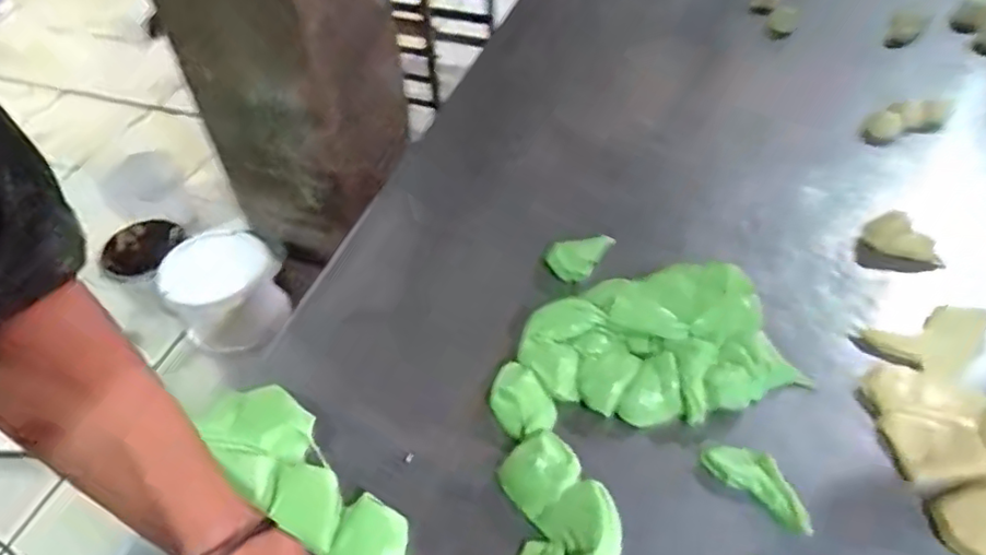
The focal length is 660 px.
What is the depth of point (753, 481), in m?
0.495
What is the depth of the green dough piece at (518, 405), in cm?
54.6
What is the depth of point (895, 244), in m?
0.659
